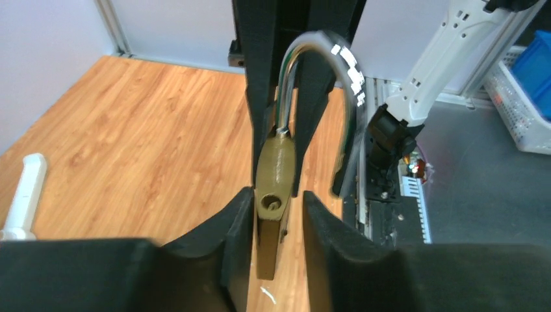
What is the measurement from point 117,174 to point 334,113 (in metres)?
0.507

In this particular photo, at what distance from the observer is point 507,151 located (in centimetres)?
65.3

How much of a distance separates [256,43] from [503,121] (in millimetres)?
814

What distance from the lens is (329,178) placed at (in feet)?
1.904

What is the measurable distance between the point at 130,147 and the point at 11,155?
0.768ft

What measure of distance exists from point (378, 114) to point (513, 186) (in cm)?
35.6

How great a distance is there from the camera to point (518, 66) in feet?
2.417

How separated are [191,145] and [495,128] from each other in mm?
744

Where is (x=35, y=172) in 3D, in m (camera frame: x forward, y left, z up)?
(0.525, 0.464, -0.026)

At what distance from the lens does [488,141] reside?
2.198 feet

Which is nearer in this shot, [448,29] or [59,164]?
[448,29]

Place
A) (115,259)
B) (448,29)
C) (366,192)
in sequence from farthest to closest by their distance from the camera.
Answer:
(366,192) → (448,29) → (115,259)

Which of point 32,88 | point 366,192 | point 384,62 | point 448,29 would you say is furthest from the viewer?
point 384,62

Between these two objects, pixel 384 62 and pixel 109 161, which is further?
pixel 384 62

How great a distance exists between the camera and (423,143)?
2.147 ft

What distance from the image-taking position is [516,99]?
2.104 ft

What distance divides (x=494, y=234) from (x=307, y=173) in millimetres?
369

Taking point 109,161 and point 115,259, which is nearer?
point 115,259

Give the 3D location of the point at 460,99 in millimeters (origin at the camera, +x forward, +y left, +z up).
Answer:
(762, -493, 162)

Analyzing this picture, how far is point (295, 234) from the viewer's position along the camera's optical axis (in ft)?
1.647

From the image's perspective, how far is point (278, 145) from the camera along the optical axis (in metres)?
0.127

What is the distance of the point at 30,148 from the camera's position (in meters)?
0.587

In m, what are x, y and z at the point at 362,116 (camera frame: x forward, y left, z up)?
(0.098, -0.029, 0.015)
